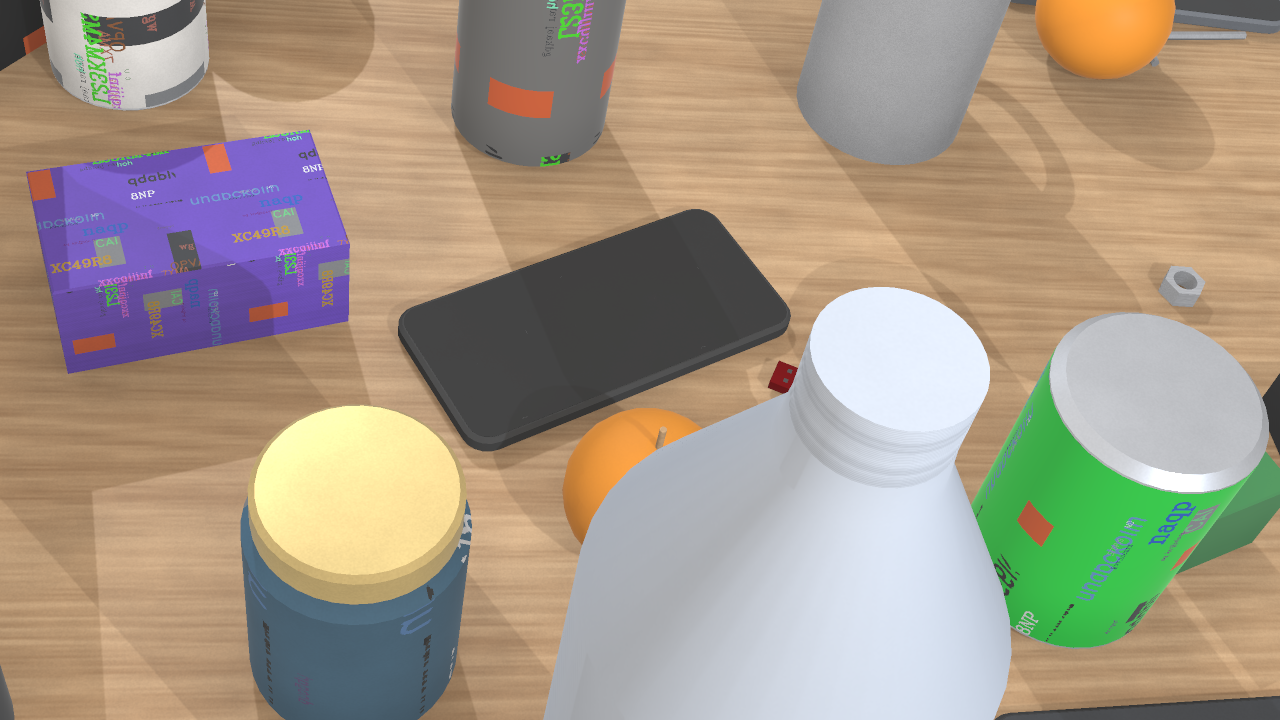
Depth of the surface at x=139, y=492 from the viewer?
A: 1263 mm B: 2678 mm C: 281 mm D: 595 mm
D
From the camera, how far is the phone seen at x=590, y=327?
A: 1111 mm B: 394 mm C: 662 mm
C
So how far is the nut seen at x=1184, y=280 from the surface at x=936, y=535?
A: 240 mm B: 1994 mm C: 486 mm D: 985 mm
C
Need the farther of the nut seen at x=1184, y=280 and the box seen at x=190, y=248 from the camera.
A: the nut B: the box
A
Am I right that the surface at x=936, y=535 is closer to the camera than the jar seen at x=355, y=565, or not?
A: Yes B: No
A
